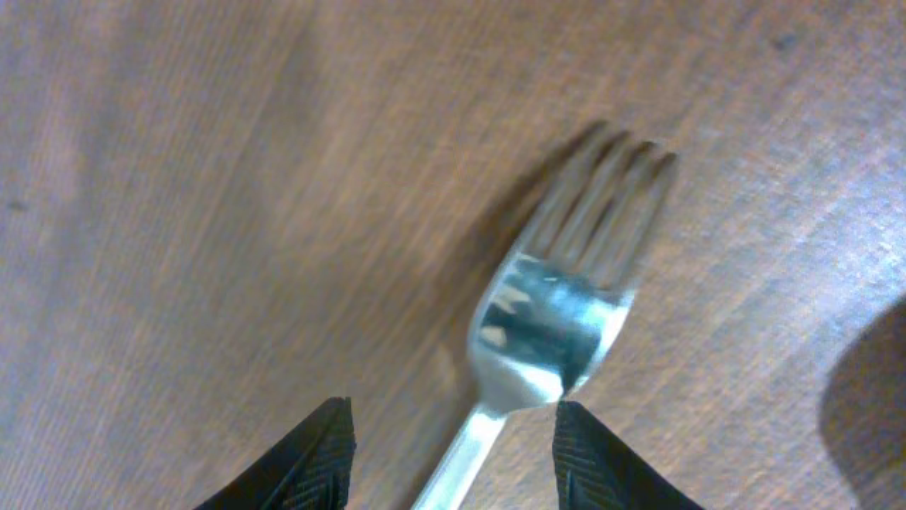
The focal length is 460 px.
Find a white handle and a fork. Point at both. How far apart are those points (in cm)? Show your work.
White handle: pixel (450, 489), depth ≈ 12.6 cm
Fork: pixel (552, 310), depth ≈ 10.8 cm
Offset in the image plane ≈ 5.7 cm
Depth offset = 12.6 - 10.8 = 1.8 cm
Straight-line distance = sqrt(offset in the image plane^2 + depth offset^2) = sqrt(5.7^2 + 1.8^2) = 6.0 cm
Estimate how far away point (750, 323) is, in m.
0.101
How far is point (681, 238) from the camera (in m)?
0.102
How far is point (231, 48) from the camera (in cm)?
12.6
